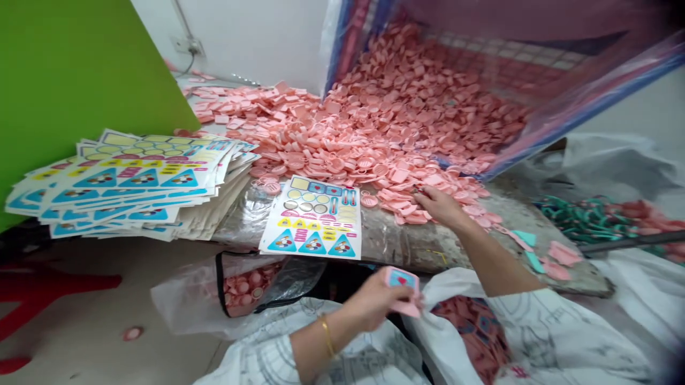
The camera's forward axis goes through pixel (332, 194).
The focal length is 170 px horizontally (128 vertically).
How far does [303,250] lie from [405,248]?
0.248m

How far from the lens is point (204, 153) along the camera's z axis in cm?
41.4

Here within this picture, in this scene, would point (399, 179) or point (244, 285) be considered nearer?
point (399, 179)

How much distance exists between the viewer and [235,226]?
393 mm

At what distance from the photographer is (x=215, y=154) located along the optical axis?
16.35 inches

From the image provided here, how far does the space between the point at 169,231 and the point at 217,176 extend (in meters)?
0.165

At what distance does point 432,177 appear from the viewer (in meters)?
0.592

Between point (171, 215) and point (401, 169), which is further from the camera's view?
point (401, 169)

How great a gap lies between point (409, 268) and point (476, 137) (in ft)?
2.591

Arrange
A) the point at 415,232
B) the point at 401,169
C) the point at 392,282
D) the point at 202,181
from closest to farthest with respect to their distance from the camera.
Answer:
the point at 392,282 → the point at 202,181 → the point at 415,232 → the point at 401,169

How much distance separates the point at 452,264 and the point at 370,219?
0.236 metres

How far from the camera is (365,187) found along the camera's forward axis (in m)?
0.564

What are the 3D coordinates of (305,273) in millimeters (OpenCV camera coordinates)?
(-73, 280, 456)

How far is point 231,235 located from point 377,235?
0.343m

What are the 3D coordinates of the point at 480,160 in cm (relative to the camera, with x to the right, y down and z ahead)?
(61.2, -19.0, 70.2)

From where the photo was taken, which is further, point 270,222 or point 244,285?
point 244,285

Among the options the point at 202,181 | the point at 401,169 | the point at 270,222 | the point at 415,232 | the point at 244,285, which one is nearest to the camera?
the point at 202,181

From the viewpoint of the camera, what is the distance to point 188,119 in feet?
1.845

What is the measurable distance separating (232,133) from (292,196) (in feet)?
1.420

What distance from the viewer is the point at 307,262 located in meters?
0.475

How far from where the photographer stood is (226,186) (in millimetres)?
420

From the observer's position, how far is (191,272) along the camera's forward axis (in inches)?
18.36

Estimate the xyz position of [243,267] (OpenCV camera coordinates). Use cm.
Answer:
(-28.2, 30.2, 53.5)
